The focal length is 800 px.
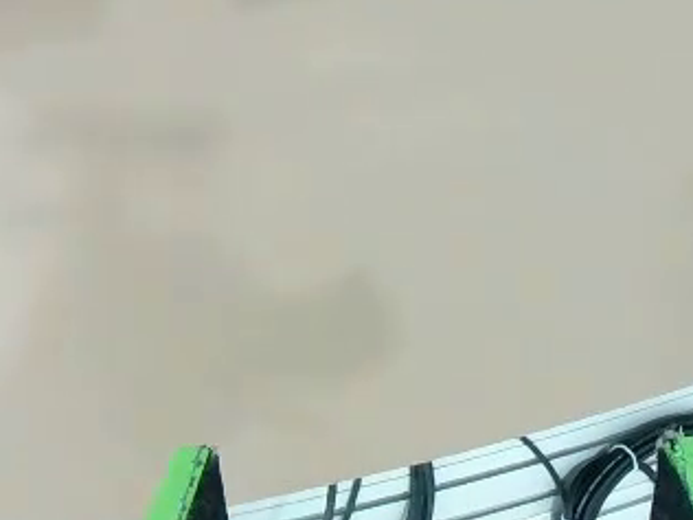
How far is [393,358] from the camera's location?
0.37 meters

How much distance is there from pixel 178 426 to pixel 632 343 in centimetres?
22.7

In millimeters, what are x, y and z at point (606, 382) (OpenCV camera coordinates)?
(130, 63, 381)

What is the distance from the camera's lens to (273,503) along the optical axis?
52.9cm

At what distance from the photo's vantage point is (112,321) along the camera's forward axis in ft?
1.17

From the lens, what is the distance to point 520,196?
36.0 cm

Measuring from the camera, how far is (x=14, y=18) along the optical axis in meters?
0.33

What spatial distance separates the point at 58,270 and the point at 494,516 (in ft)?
1.17

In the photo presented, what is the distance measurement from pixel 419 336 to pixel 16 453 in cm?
20.9

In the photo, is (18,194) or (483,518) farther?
(483,518)

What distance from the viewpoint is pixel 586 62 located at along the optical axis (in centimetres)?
35.1

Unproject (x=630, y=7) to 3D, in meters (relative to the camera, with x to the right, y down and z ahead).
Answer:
(0.134, -0.120, 0.347)

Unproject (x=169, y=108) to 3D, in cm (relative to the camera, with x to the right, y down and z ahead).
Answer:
(-7.9, -6.6, 34.2)

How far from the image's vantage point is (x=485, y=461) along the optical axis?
54.0 cm

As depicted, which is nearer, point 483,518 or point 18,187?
point 18,187

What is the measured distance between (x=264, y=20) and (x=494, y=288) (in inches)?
6.37

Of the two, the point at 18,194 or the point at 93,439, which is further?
the point at 93,439

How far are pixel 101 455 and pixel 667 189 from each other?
0.31 m

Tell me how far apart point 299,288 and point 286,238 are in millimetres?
24

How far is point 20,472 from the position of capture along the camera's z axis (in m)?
0.37

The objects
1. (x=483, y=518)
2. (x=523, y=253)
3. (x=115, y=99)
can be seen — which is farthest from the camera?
(x=483, y=518)

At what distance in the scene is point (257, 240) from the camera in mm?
356

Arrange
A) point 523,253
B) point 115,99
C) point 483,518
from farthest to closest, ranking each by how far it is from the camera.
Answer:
1. point 483,518
2. point 523,253
3. point 115,99
